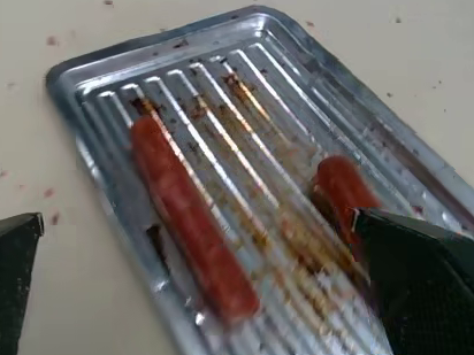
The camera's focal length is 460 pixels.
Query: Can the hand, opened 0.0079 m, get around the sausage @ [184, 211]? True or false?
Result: false
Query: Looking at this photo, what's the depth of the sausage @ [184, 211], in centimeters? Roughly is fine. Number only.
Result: 19
